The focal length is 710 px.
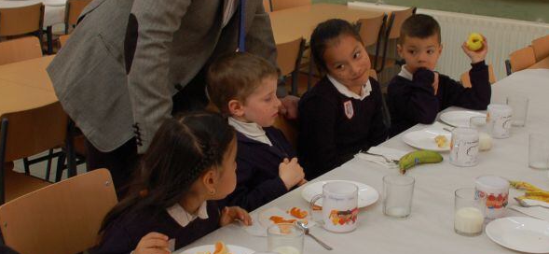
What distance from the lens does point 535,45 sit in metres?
4.21

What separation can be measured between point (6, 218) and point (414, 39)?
1823mm

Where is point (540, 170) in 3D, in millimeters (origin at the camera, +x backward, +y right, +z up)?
(-2322, 883, -144)

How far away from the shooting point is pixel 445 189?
6.99ft

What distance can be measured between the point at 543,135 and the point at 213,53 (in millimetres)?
1187

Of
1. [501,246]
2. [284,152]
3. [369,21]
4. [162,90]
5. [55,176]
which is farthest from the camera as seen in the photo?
[369,21]

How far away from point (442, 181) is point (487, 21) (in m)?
3.62

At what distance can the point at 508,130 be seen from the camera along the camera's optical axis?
2.65 metres

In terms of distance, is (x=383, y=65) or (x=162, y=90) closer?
(x=162, y=90)

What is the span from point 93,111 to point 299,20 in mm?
3182

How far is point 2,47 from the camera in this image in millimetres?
4088

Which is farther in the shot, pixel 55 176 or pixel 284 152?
pixel 55 176

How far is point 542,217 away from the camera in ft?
6.33

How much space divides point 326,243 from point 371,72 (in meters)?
1.72

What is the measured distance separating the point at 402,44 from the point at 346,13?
265 cm

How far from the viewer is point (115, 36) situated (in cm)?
236

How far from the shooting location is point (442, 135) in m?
2.57

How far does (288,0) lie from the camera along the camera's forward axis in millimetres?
6137

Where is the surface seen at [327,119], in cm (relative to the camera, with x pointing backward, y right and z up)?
(-279, 21, 3)

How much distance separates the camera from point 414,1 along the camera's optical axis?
19.8ft

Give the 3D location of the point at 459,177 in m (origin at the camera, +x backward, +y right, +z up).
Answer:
(-2.23, 0.59, -0.16)

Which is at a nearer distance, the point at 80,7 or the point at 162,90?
the point at 162,90

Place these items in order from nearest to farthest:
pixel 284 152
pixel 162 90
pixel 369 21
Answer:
pixel 162 90, pixel 284 152, pixel 369 21
